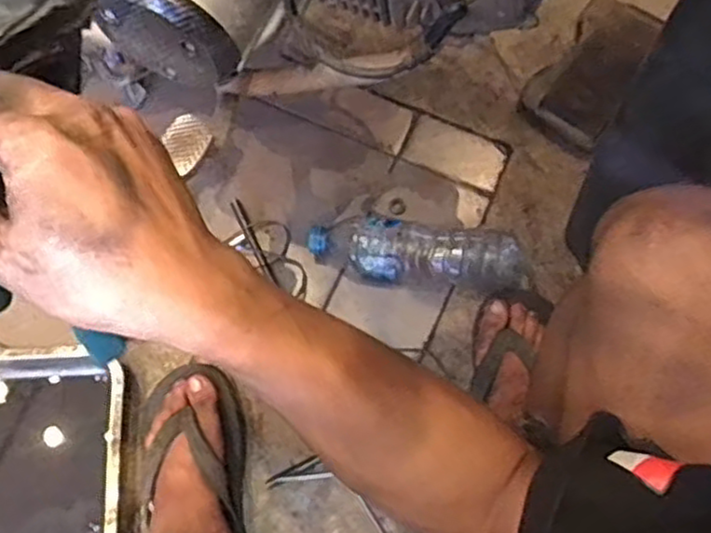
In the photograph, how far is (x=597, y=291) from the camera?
362mm

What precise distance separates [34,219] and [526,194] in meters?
0.693

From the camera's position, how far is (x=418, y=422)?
0.366 metres

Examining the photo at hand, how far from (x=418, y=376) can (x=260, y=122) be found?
0.596 meters

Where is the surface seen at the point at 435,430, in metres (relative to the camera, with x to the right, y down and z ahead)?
(0.042, 0.085, 0.373)

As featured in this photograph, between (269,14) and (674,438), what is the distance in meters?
0.431

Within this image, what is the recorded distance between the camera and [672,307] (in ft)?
1.109

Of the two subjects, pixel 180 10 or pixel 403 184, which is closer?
pixel 180 10

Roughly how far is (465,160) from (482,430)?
0.550 m

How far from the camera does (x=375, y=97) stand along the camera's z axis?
36.13 inches

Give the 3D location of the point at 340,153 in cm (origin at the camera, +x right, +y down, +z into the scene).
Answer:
(-1.9, -14.2, 90.0)

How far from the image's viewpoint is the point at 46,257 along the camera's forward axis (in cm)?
26.9

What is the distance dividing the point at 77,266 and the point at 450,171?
667mm

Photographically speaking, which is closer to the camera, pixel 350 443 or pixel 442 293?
pixel 350 443

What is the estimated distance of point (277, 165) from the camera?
0.893 metres

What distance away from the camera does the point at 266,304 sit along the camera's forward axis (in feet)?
1.020

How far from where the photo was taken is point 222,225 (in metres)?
0.868

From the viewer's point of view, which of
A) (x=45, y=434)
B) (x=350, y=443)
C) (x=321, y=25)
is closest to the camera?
(x=350, y=443)

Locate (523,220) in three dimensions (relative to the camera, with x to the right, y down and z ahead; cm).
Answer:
(19.9, -5.5, 85.3)

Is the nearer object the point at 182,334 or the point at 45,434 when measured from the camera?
the point at 182,334

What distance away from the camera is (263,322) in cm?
30.3

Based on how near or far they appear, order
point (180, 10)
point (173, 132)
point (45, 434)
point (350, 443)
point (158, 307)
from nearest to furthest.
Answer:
point (158, 307), point (350, 443), point (180, 10), point (173, 132), point (45, 434)

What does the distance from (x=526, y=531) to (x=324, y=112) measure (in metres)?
0.650
